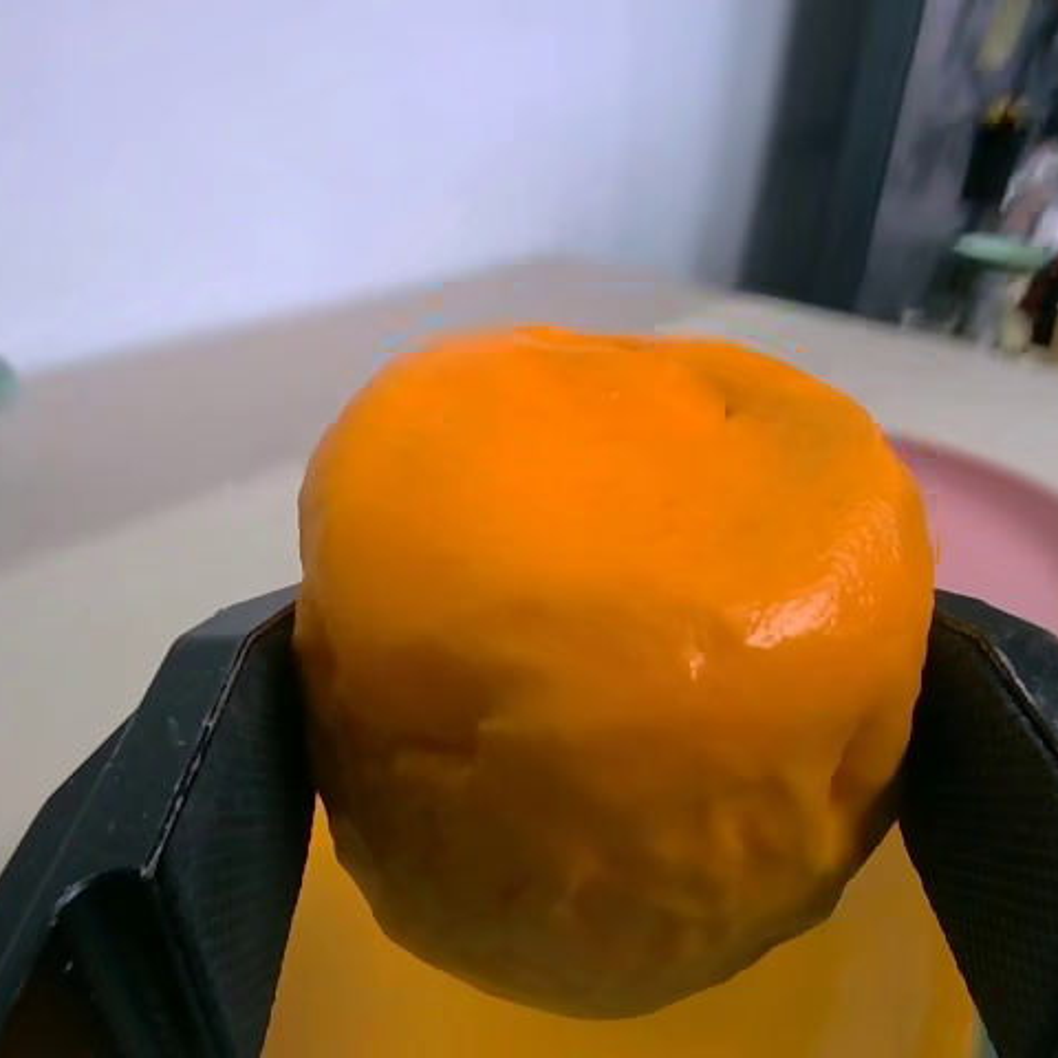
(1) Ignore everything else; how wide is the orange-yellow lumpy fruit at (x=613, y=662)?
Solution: Just about 5cm.
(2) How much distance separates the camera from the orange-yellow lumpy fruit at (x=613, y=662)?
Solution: The orange-yellow lumpy fruit at (x=613, y=662) sits about 6cm away.
